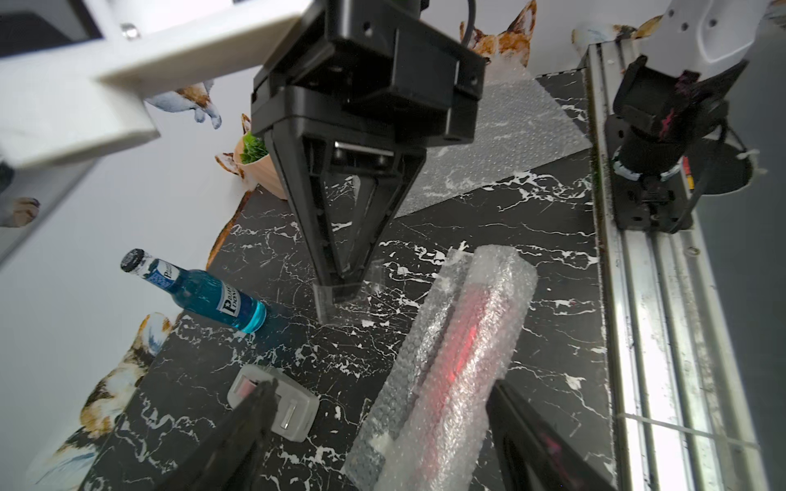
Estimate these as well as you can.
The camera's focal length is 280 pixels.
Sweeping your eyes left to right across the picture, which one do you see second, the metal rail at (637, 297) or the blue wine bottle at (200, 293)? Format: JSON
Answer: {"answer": "the metal rail"}
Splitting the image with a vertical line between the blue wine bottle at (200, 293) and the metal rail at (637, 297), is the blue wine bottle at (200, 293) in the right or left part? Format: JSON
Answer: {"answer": "left"}
